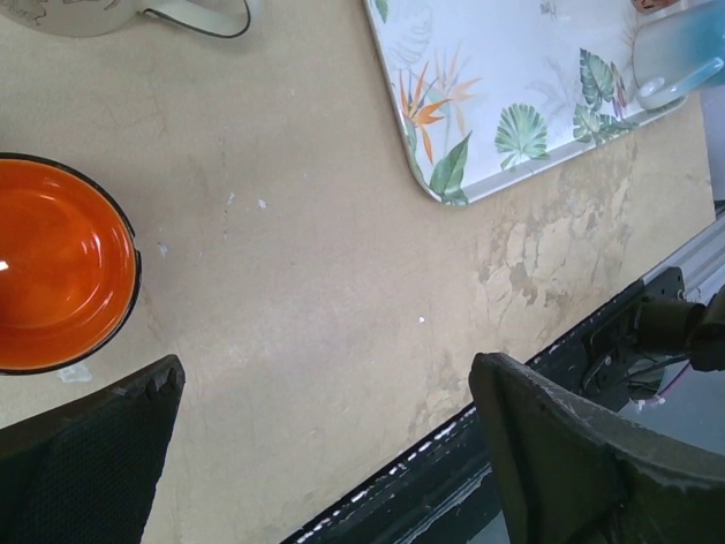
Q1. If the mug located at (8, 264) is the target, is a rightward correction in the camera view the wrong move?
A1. yes

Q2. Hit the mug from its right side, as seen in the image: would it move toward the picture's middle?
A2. no

